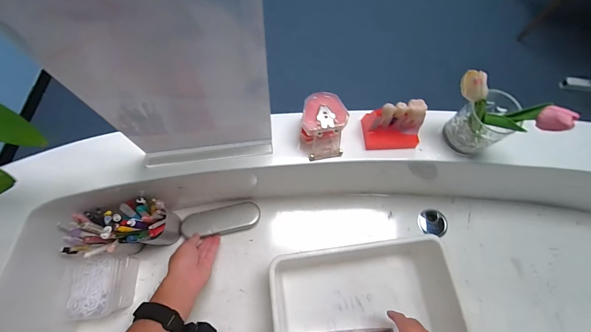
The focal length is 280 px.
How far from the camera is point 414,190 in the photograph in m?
0.70

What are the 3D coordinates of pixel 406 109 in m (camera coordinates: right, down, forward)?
(0.172, -0.088, 0.425)

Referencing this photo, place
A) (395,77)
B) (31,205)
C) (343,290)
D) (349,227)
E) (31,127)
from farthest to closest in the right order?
(395,77), (349,227), (343,290), (31,205), (31,127)

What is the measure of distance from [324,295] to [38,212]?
519 millimetres

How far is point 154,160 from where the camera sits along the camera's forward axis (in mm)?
455

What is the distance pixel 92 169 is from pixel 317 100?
39.2cm

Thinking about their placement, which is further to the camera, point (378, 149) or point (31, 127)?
point (378, 149)

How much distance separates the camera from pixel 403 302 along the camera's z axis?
0.57 metres

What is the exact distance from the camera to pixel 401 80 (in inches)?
55.84

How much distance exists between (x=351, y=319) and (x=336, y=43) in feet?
4.15

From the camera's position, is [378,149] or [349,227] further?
[349,227]

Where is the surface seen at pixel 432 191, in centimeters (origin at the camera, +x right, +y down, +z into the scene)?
(34.2, 6.5, 69.0)

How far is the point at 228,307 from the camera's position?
0.56 metres

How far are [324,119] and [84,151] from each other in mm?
407

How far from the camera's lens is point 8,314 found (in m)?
0.40

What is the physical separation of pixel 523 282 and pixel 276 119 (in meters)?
0.64

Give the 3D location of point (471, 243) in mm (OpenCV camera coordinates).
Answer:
(403, 178, 631)

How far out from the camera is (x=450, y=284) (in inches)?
19.59

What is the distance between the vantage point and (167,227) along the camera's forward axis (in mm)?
604

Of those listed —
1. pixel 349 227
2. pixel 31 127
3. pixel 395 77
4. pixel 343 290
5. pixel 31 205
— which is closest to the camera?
pixel 31 127

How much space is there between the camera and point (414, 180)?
0.70 metres

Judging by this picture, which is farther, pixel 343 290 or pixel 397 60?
pixel 397 60

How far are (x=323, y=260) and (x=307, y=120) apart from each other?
322 mm
